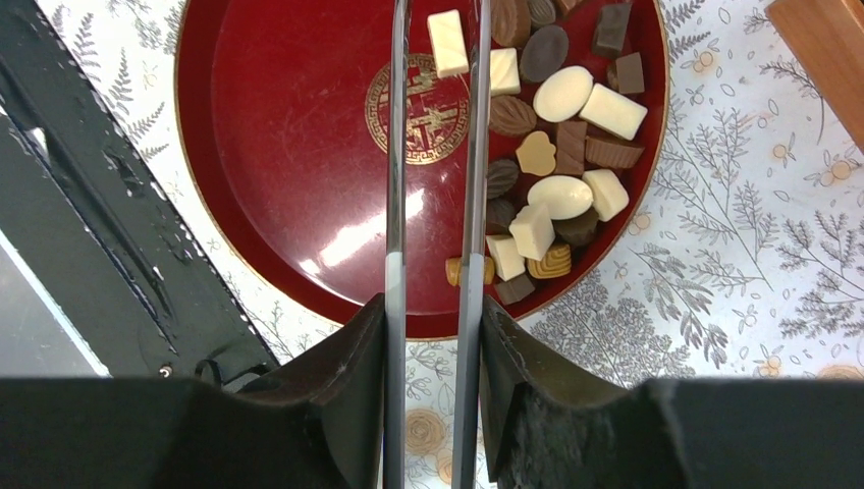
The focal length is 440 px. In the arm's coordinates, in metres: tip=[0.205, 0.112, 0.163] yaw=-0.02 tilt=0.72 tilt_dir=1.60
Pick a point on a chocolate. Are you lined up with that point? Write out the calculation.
Chocolate: pixel (544, 53)
Where the gripper would land, going straight down: (446, 239)
Error right in the picture ≈ 0.060 m
Error up in the picture ≈ 0.115 m
Picture right, in the arm's axes = (cos(yaw), sin(yaw)) = (cos(-0.02), sin(-0.02)) = (1.000, -0.020)
Picture up, in the arm's axes = (-sin(yaw), cos(yaw)) = (0.020, 1.000)
Move = error right · picture right + error up · picture up = 0.060 · (1.000, -0.020) + 0.115 · (0.020, 1.000) = (0.062, 0.114) m
Target = tip + move = (0.205, 0.112) + (0.062, 0.114) = (0.267, 0.226) m
Distance to move = √(0.062² + 0.114²) = 0.130 m
Lined up (within 0.02 m)? 0.130 ≥ 0.02, so no
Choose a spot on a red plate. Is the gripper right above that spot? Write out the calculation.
Red plate: pixel (283, 71)
Where the gripper would land, going straight down: (446, 239)
Error right in the picture ≈ -0.107 m
Error up in the picture ≈ 0.113 m
Picture right, in the arm's axes = (cos(yaw), sin(yaw)) = (cos(-0.02), sin(-0.02)) = (1.000, -0.020)
Picture up, in the arm's axes = (-sin(yaw), cos(yaw)) = (0.020, 1.000)
Move = error right · picture right + error up · picture up = -0.107 · (1.000, -0.020) + 0.113 · (0.020, 1.000) = (-0.105, 0.115) m
Target = tip + move = (0.205, 0.112) + (-0.105, 0.115) = (0.100, 0.227) m
Distance to move = √((-0.105)² + 0.115²) = 0.156 m
Lined up (within 0.02 m)? 0.156 ≥ 0.02, so no
